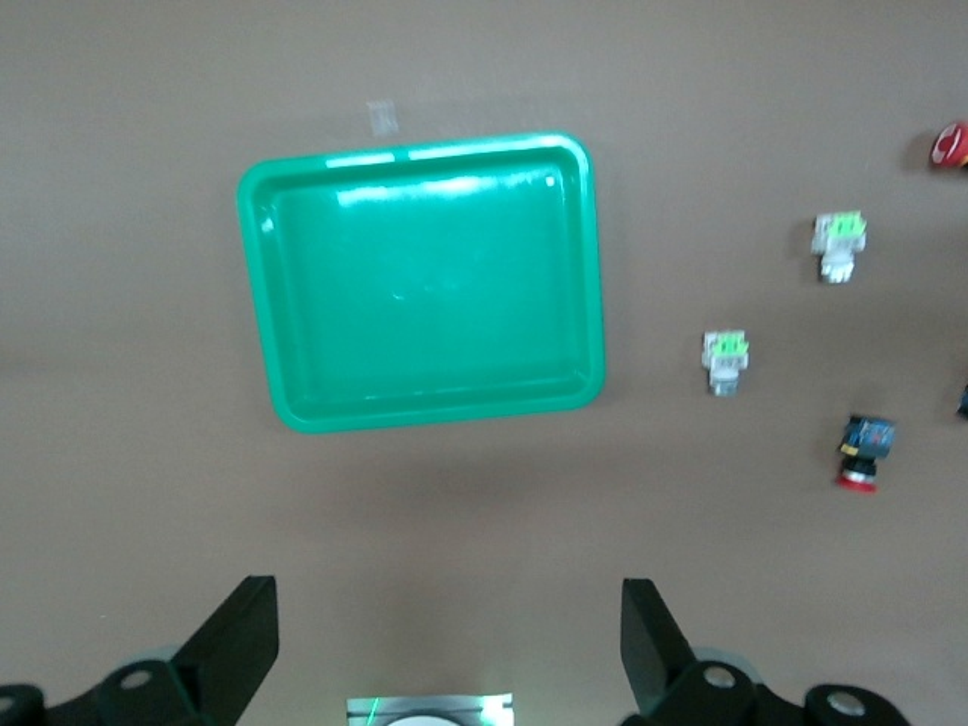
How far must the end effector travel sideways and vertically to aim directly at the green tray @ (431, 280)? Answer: left 0.047 m, then up 0.113 m
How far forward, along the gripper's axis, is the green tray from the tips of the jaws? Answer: 0.430 m
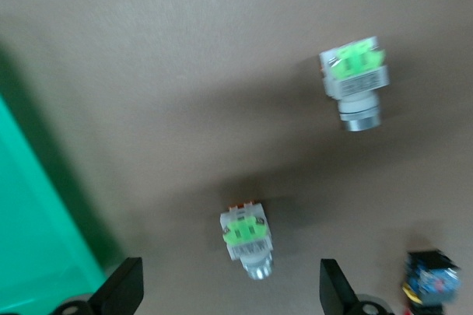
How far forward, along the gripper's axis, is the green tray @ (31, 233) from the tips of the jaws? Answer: 0.096 m
